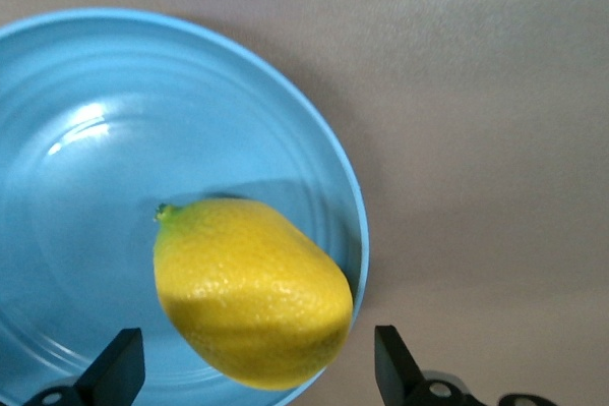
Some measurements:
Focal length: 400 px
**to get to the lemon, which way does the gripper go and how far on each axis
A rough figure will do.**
left 0 mm, then up 29 mm, then back 32 mm

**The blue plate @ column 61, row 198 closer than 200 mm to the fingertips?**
yes

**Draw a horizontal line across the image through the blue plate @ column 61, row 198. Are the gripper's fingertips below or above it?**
below

